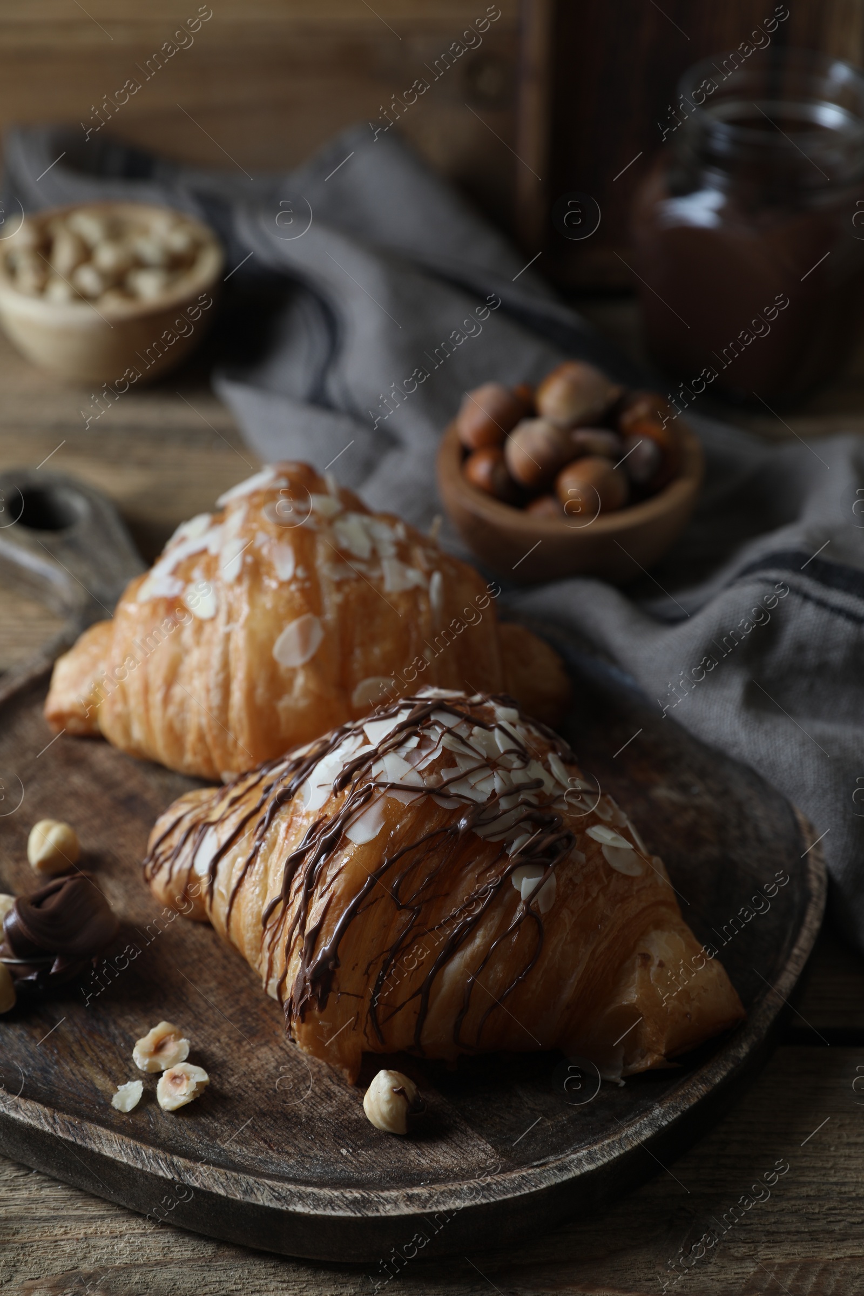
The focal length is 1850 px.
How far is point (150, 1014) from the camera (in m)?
0.480
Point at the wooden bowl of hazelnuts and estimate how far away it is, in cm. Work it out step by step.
Position in the image: (567, 477)
Edge pixels: (438, 472), (700, 483)
Size in pixels = sqrt((700 - 438)^2 + (483 - 472)^2) = 262 px
Real size: about 8.3 cm
Depth = focal length * real size / size in pixels = 1850 * 8.3 / 262 = 58.6 cm
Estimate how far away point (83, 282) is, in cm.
68.1
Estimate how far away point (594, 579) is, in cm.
59.2
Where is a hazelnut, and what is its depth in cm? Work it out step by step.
Position in the image: (575, 394)
Edge pixels: (537, 400), (619, 387)
Size in pixels = sqrt((619 - 537)^2 + (400 - 387)^2) = 83 px
Real size: about 2.7 cm
Depth = focal length * real size / size in pixels = 1850 * 2.7 / 83 = 60.2 cm
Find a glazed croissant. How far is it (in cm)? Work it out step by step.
Position in the image: (446, 896)
Edge pixels: (161, 818), (731, 984)
Size in pixels = sqrt((731 - 161)^2 + (984 - 818)^2) = 594 px
Real size: about 14.7 cm
Depth = focal length * real size / size in pixels = 1850 * 14.7 / 594 = 45.8 cm
